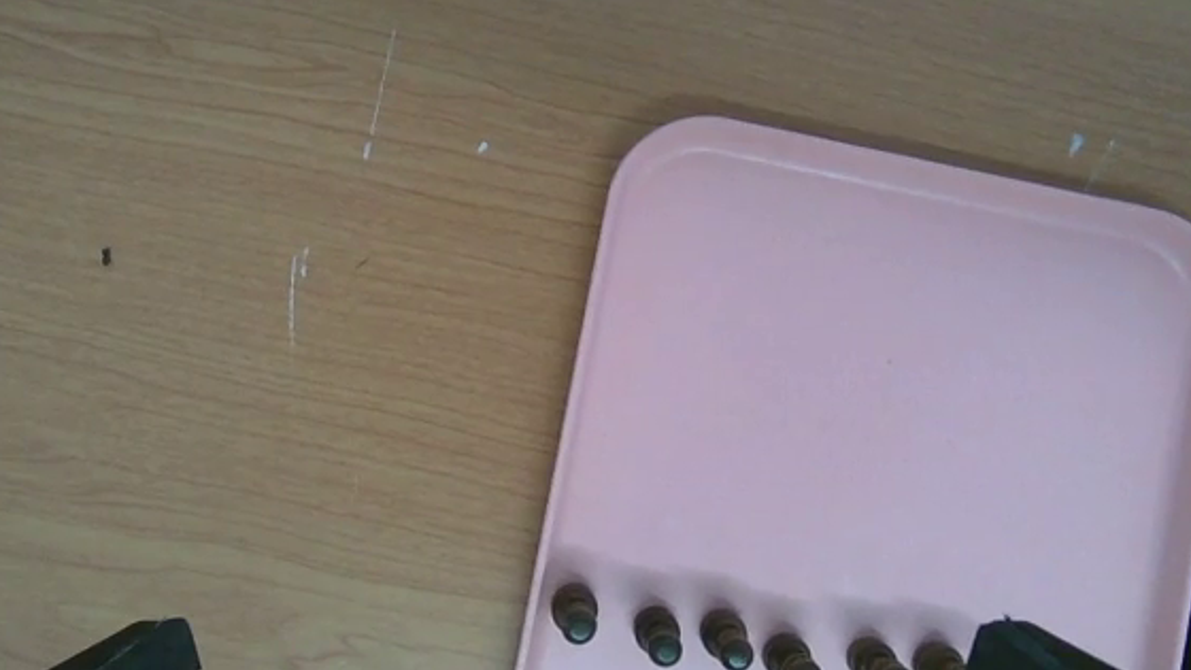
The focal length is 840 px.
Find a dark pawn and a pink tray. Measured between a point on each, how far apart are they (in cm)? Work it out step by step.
Dark pawn: at (790, 664), depth ≈ 26.8 cm
Pink tray: at (898, 398), depth ≈ 29.0 cm
Difference in the image plane ≈ 9.6 cm
Depth difference = 29.0 - 26.8 = 2.2 cm
Total distance = √(difference in the image plane² + depth difference²) = √(9.6² + 2.2²) = 9.8 cm
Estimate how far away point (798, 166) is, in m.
0.29
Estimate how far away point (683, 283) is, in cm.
28.8
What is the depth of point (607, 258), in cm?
28.5
